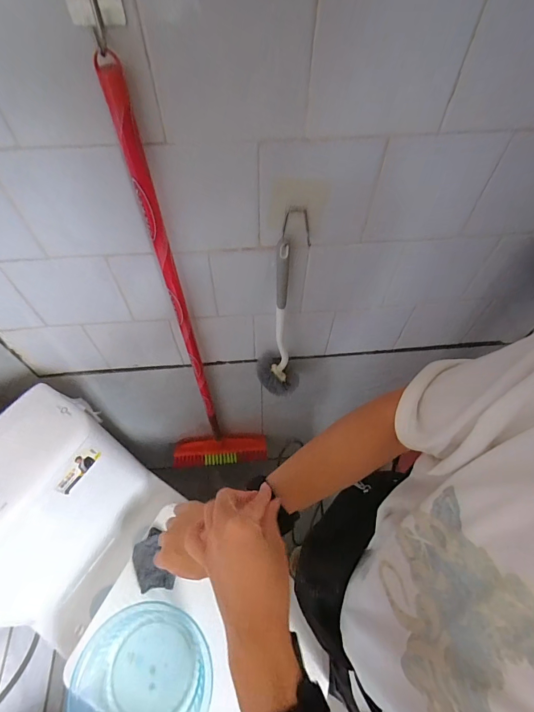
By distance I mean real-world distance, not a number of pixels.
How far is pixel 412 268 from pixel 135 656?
878mm

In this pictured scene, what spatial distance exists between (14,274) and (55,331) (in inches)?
5.34

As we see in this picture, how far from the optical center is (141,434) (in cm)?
105.7

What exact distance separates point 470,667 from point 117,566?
807 mm

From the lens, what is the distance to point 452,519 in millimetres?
257

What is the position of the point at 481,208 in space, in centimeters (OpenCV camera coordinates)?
(30.0, -20.7, 49.5)

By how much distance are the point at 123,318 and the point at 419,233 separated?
0.50 meters

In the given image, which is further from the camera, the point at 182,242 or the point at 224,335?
the point at 224,335

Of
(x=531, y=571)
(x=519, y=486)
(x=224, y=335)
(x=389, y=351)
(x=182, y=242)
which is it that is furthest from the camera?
(x=389, y=351)

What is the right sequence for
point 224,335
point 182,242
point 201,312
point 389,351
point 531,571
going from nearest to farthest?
1. point 531,571
2. point 182,242
3. point 201,312
4. point 224,335
5. point 389,351

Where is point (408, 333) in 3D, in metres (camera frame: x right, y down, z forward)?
(0.297, -0.047, 0.743)

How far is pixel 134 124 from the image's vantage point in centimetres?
34.7

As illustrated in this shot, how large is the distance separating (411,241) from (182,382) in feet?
1.89

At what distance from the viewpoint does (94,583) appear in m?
0.77

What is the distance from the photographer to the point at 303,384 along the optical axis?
0.87 metres

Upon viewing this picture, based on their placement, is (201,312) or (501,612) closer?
(501,612)

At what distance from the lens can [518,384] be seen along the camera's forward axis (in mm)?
235

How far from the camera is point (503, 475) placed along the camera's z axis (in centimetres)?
23.1

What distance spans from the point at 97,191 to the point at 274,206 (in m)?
0.22

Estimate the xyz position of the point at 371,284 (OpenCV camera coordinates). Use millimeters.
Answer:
(179, -122, 604)

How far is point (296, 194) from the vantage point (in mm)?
453

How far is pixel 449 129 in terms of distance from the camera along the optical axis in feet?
1.31

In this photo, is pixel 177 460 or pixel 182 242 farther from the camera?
pixel 177 460
